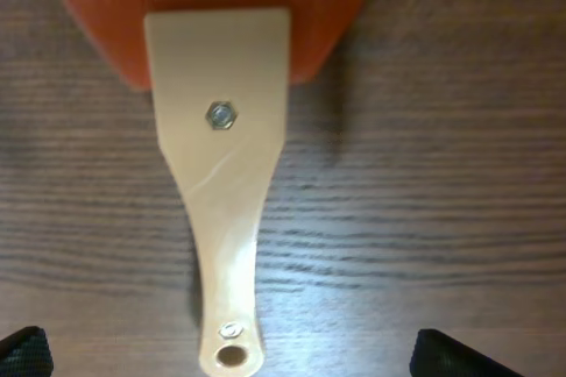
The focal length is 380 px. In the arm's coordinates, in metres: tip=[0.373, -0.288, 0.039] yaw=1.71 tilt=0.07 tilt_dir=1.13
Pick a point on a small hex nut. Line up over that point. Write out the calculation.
Small hex nut: pixel (221, 115)
Where the gripper would land: (221, 277)
Gap right in the image ≈ 0.000 m
Gap up in the image ≈ 0.051 m
Image right, in the arm's axes = (cos(yaw), sin(yaw)) = (cos(1.71), sin(1.71)) = (-0.139, 0.990)
Image up, in the arm's axes = (-sin(yaw), cos(yaw)) = (-0.990, -0.139)
Move = gap right × image right + gap up × image up = 0.000 × (-0.139, 0.990) + 0.051 × (-0.990, -0.139) = (-0.050, -0.007) m
New position = tip + move = (0.373, -0.288) + (-0.050, -0.007) = (0.323, -0.295) m
Distance to move = √((-0.050)² + (-0.007)²) = 0.050 m
Lined up before moving (within 0.02 m)? 0.050 ≥ 0.02, so no
